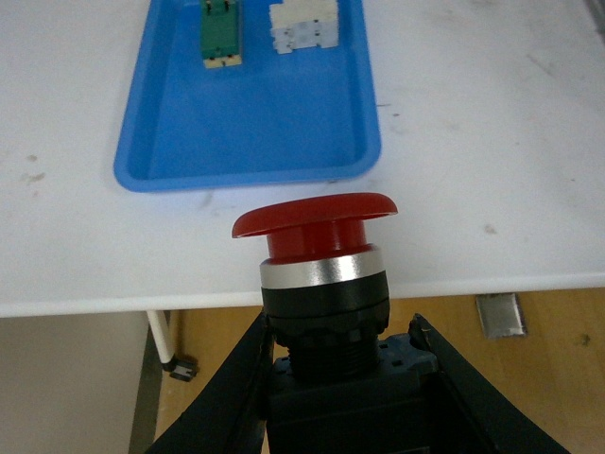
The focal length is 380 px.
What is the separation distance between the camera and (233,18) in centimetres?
44.0

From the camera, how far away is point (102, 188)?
1.320 feet

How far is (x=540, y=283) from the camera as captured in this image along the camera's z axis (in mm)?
320

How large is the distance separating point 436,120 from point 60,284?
414 mm

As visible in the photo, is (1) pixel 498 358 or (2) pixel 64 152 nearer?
(2) pixel 64 152

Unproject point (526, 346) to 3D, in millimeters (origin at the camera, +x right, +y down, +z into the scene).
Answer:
(614, 313, 1026)

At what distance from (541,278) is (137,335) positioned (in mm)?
881

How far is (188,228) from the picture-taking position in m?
0.37

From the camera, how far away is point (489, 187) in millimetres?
362

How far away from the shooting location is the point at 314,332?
0.08 m

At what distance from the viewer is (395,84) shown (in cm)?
42.4

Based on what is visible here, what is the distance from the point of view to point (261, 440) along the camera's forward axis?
8.0 centimetres

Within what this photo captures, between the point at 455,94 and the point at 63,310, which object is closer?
the point at 63,310

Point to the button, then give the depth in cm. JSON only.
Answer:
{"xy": [317, 248], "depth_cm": 8.0}

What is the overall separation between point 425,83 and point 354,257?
15.92 inches

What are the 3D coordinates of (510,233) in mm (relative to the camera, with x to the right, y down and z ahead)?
(190, 0, 341)

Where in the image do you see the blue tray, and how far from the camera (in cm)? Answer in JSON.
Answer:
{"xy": [248, 113], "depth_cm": 42.2}

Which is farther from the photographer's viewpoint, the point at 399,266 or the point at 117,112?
the point at 117,112

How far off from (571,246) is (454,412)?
1.098 feet
